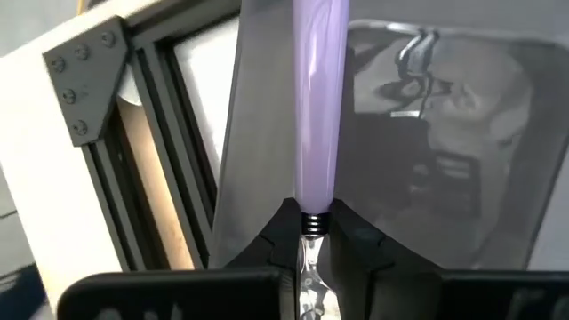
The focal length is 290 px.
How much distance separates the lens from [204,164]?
19.3 centimetres

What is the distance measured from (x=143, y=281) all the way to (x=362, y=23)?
171 millimetres

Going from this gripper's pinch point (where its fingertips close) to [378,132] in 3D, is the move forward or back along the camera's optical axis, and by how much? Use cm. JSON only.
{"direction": "forward", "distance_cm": 5.7}

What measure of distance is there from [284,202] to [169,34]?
0.137m

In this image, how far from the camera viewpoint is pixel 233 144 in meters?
0.190

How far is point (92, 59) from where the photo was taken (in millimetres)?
183

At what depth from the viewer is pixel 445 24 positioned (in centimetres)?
15.4

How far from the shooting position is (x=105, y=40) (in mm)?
178

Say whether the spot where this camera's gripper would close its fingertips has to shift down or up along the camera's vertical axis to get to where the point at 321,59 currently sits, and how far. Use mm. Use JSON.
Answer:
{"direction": "up", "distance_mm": 50}

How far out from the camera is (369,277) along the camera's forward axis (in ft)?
0.208

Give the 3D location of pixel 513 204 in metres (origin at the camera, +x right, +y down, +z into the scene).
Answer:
(0.121, 0.022, 0.153)

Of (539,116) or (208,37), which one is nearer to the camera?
(539,116)

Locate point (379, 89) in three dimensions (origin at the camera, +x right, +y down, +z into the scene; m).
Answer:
(0.053, -0.042, 0.165)

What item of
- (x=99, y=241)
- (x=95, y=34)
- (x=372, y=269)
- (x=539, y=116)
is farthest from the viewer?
(x=99, y=241)

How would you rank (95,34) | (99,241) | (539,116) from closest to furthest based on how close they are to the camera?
(539,116), (95,34), (99,241)

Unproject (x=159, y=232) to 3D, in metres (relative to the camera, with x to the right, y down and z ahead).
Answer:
(-0.091, 0.050, 0.205)

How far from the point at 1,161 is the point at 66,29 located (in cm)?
13.4

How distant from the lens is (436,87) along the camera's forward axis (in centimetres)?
15.8

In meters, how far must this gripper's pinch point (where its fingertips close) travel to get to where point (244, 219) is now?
0.092

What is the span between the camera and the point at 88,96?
0.617 feet

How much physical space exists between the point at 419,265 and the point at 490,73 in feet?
0.457

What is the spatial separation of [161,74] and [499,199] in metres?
0.210

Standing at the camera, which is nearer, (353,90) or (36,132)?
(353,90)

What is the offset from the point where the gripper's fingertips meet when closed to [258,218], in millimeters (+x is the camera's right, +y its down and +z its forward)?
(-29, 17, 80)

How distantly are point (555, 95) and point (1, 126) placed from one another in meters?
0.390

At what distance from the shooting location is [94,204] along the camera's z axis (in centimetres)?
21.7
